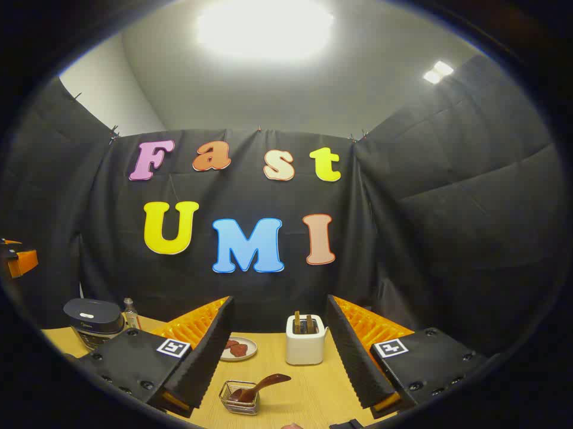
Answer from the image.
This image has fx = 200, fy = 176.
larger camera distance the white holder seen at (x=305, y=339) or the spot at (x=381, y=193): spot at (x=381, y=193)
